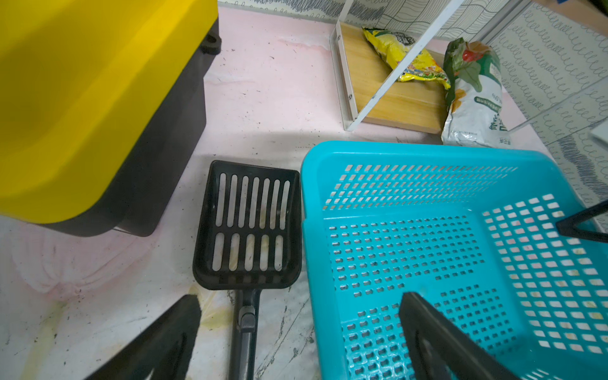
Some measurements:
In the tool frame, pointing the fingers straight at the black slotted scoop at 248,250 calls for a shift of 0.056 metres to the left and 0.073 metres down.
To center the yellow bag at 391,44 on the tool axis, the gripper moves 0.148 metres to the right and 0.124 metres up.
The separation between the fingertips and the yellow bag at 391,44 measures 0.392 metres.
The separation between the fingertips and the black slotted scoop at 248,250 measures 0.145 metres.
